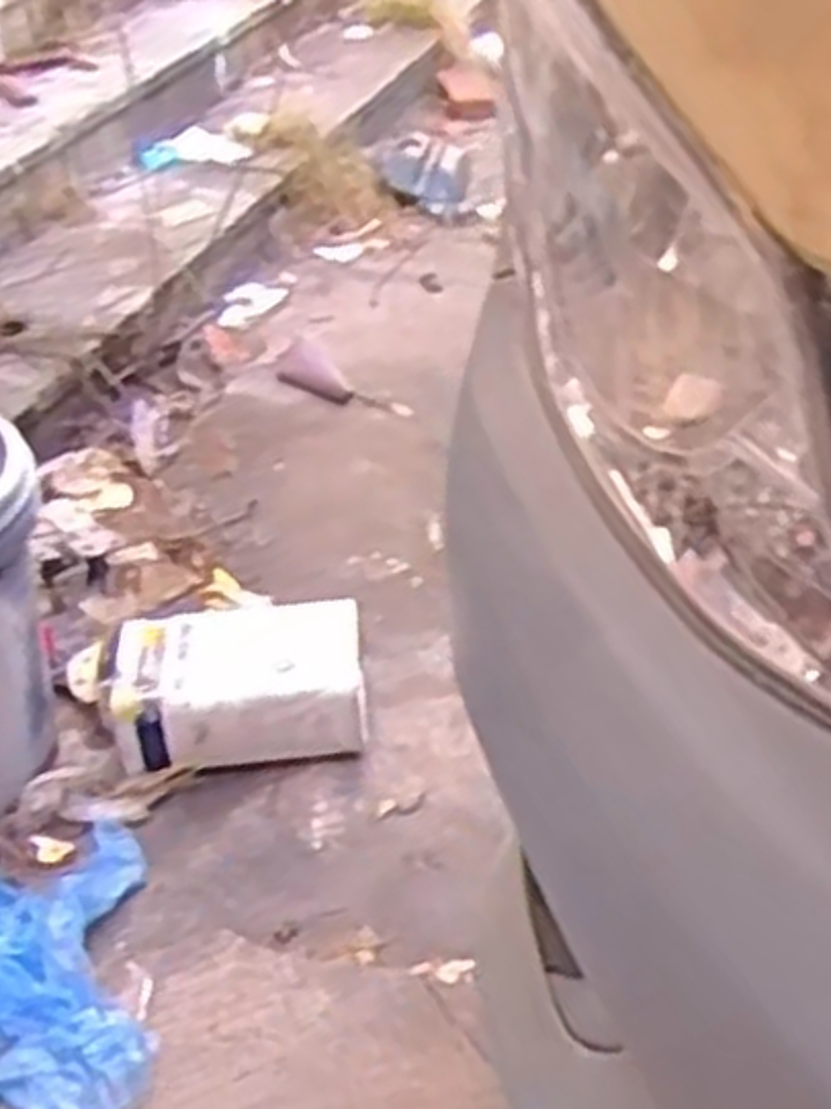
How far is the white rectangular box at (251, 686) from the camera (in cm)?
159.5
